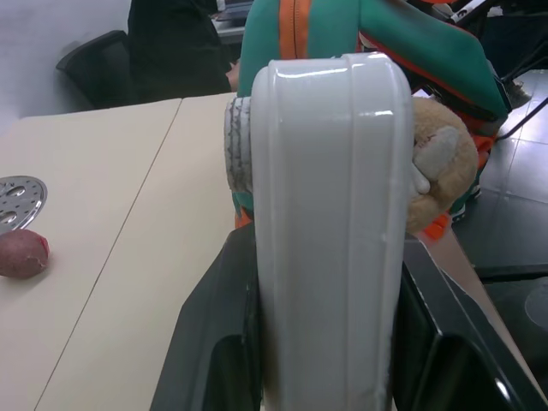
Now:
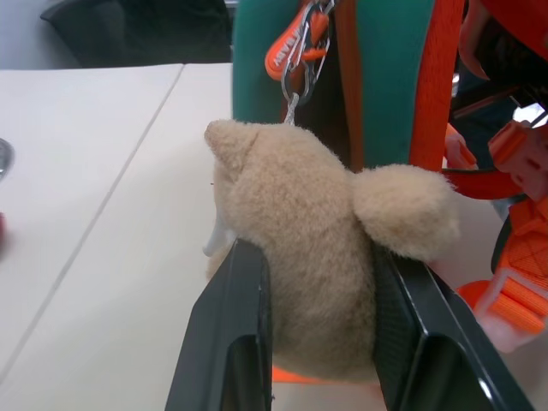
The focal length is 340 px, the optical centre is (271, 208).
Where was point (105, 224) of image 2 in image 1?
[126, 240]
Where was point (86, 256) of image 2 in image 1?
[113, 266]
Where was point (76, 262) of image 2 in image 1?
[106, 271]
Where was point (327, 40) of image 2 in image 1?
moved
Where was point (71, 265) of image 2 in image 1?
[102, 274]
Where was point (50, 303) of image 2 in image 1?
[89, 304]
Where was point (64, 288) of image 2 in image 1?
[98, 292]
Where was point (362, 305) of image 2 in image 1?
moved
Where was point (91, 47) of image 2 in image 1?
[101, 89]
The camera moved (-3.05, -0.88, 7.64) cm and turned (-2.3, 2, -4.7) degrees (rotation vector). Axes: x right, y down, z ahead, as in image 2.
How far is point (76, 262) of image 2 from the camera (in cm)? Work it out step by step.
Same point in image 1: (106, 271)
Lens distortion: small
Without the rotation = (106, 271) rotated by (2.3, -2, 4.7) degrees = (88, 244)
Shift in y = 244 − 262 = -18 px
Pixels from centre = 244 − 208 = 36 px
Depth = (focal length × move down − pixels from centre × move ahead) ÷ shift = (340 × (-0.88) − 36 × 7.64) ÷ (-18) = (-299.2 − 275.04) ÷ (-18) = -574.24 ÷ (-18) = 31.9 cm
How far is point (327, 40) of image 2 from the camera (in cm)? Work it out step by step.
Same point in image 1: it moved, so can't triangulate
Depth ≈ 11.7 cm
